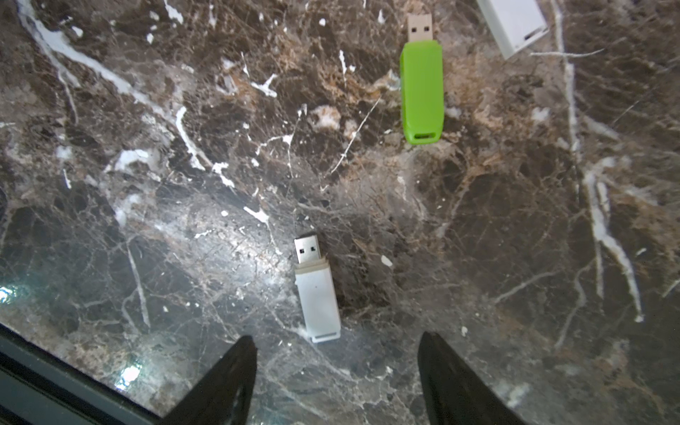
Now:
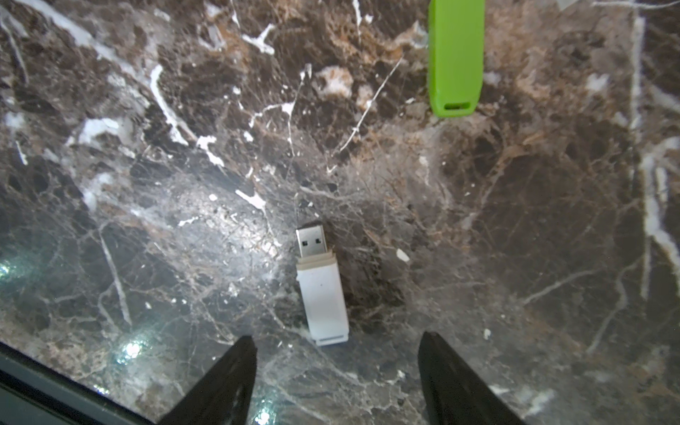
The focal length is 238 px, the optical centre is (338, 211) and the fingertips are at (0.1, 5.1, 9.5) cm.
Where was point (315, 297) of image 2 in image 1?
[311, 299]
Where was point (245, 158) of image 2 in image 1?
[252, 180]
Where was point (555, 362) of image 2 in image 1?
[527, 357]
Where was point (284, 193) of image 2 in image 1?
[285, 209]
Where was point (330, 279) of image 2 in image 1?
[324, 283]
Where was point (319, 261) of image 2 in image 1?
[314, 266]
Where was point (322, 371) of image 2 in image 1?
[318, 368]
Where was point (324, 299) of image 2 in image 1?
[318, 300]
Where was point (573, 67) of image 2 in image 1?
[519, 103]
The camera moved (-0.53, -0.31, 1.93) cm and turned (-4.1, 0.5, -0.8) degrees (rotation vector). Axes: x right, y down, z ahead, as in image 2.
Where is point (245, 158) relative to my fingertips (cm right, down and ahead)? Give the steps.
Match in image 1: (252, 180)
Lens distortion: small
Without the rotation = (252, 180) rotated by (4.1, -0.5, 0.8) degrees = (249, 161)
Disparity in x = 249 - 245 = 4 px, too small to triangulate
Estimated depth ~ 10.6 cm
Right of the camera ~ -4.2 cm
Down from the camera ~ -2.2 cm
Offset = (right, down, depth) - fingertips = (-4.2, -2.2, 10.6) - (0.1, 5.1, 9.5) = (-4.3, -7.3, 1.1) cm
Is that point where the fingertips would close? no
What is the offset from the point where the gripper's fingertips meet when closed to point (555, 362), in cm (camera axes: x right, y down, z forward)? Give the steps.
Match in image 1: (527, 357)
Lens distortion: small
Without the rotation = (527, 357) rotated by (4.1, -0.5, 0.8) degrees = (514, 336)
Disparity in x = 514 - 555 = -41 px
Pixels from centre = 514 - 338 = 176 px
Depth = (focal length * move right - pixels from centre * move ahead) / disparity = (238 * (-0.53) - 176 * 1.93) / (-41) = (-126.14 - 339.68) / (-41) = -465.82 / (-41) = 11.4 cm
Right of the camera ~ 10.5 cm
Down from the camera ~ 6.8 cm
Offset = (right, down, depth) - fingertips = (10.5, 6.8, 11.4) - (0.1, 5.1, 9.5) = (10.4, 1.7, 1.9) cm
Is that point where the fingertips would close? no
